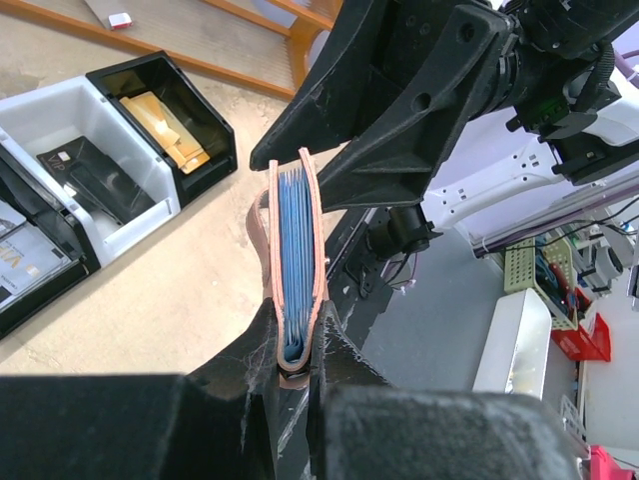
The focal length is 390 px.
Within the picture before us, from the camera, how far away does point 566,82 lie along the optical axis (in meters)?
0.256

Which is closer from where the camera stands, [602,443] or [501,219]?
[501,219]

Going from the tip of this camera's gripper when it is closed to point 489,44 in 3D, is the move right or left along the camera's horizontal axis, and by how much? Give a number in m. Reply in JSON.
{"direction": "right", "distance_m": 0.079}

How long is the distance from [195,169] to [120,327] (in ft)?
0.795

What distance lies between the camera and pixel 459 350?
31.32 inches

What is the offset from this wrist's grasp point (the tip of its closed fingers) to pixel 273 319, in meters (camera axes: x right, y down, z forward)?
(-0.007, -0.002, -0.031)

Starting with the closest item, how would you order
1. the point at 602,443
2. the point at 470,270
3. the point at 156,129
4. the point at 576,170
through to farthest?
1. the point at 576,170
2. the point at 156,129
3. the point at 470,270
4. the point at 602,443

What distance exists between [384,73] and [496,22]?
0.219 feet

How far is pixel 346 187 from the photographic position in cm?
20.4

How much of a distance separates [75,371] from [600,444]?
3.167m

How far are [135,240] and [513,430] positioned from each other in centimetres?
48.6

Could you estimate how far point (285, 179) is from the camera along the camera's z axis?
0.439 feet

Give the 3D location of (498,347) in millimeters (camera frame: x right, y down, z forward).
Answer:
(365, 218, 809)

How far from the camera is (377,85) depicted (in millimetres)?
219

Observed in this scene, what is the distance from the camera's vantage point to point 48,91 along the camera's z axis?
0.411 metres

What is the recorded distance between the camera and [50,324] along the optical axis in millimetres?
402

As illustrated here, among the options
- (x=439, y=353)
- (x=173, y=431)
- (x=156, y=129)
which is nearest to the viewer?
(x=173, y=431)

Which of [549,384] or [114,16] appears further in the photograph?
[549,384]

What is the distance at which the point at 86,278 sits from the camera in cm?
41.0

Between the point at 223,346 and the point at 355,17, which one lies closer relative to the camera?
the point at 355,17

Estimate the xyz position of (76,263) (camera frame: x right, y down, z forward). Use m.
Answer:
(-0.257, 0.021, 0.398)

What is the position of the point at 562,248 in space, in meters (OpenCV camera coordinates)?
(0.694, 0.015, 1.122)

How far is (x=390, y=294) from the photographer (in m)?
0.729

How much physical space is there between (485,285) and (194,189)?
739 mm

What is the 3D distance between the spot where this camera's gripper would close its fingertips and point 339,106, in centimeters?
12.8

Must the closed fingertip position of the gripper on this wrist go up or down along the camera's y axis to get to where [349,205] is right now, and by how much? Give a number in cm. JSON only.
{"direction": "up", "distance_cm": 4.6}

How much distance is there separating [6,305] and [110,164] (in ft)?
0.674
